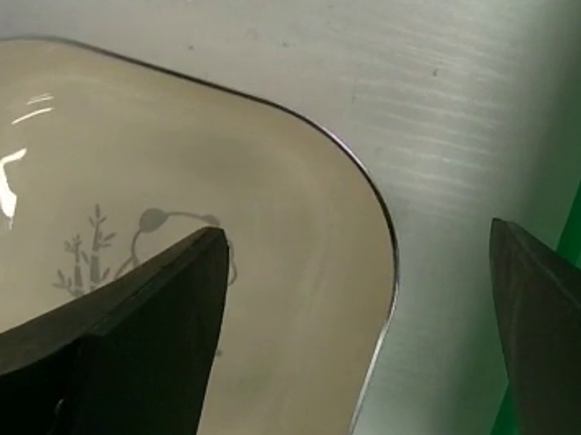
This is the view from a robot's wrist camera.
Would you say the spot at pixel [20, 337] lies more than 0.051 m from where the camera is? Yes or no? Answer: Yes
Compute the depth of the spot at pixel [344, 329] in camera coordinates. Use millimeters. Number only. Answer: 217
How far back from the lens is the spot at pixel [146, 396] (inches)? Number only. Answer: 4.1
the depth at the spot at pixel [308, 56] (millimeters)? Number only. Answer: 191
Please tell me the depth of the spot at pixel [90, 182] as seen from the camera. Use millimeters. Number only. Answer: 211
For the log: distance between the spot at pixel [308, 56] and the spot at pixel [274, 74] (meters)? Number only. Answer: 0.012
